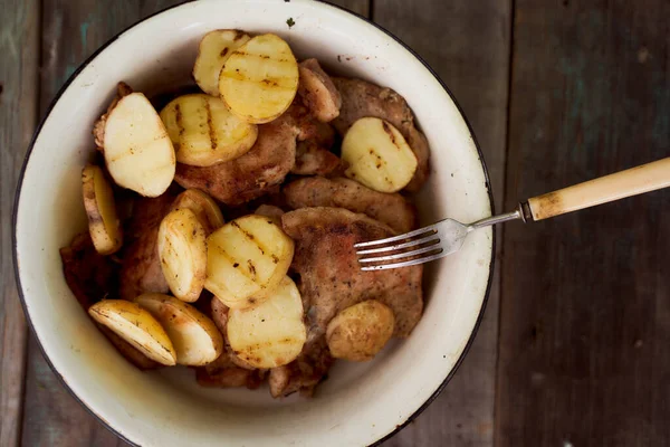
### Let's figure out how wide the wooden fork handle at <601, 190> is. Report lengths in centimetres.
1.4 cm

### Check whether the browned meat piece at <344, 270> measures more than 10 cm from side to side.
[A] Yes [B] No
B

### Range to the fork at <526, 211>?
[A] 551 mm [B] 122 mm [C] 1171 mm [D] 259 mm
A

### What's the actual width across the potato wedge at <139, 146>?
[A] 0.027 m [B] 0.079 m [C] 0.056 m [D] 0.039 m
D

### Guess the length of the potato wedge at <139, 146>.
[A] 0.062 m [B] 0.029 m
A

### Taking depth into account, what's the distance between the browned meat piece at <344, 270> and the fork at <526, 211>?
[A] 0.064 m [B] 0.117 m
B

